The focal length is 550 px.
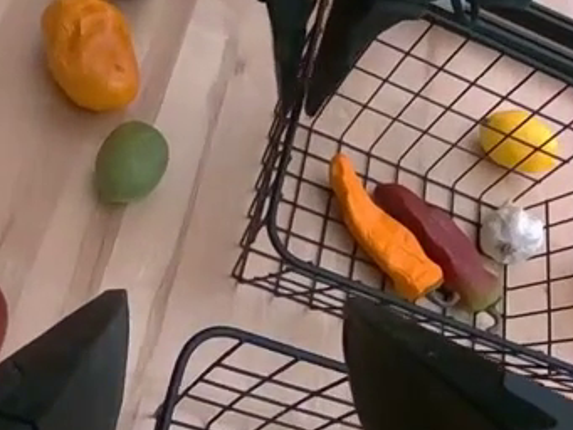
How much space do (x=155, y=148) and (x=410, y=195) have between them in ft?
0.69

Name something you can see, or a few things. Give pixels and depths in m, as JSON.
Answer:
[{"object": "lemon", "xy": [520, 138], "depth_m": 0.517}]

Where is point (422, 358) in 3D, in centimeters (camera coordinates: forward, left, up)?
(8.2, -1.9, -2.1)

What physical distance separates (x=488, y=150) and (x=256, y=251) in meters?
0.26

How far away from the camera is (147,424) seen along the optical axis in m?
0.33

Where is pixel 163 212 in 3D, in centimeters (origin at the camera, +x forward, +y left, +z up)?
(39.1, 9.0, 0.2)

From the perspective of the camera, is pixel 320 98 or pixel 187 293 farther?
pixel 187 293

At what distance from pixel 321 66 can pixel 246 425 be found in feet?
0.76

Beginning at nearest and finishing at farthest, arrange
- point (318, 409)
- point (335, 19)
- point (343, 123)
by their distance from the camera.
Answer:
point (335, 19)
point (318, 409)
point (343, 123)

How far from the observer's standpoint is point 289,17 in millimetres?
267

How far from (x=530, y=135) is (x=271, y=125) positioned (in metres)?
0.23

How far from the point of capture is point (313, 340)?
1.328 feet

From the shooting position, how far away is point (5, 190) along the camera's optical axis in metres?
0.35

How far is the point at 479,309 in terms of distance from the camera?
0.45 metres

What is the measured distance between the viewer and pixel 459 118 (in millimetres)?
561

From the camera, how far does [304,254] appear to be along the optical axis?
16.87 inches

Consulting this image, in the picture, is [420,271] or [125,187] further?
[420,271]

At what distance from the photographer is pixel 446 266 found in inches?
17.36
